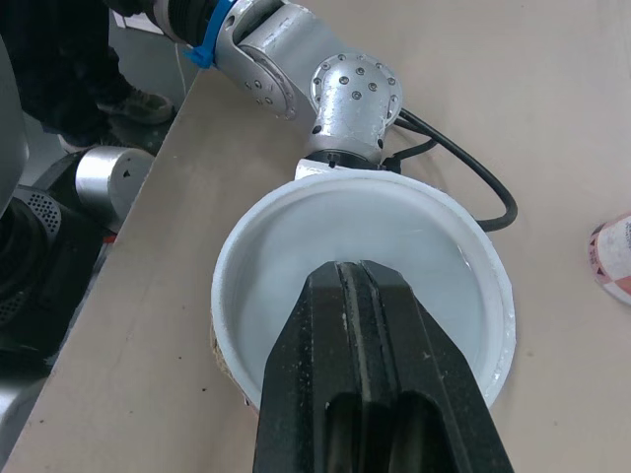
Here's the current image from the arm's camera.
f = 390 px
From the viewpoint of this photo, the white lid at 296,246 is 99mm away.
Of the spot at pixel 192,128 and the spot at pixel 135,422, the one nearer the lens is the spot at pixel 135,422.
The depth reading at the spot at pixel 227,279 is 91mm.
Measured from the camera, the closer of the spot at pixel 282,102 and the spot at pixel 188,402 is the spot at pixel 188,402.
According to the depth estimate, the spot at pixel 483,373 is 86mm from the camera.
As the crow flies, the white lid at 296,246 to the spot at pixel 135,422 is 170mm.
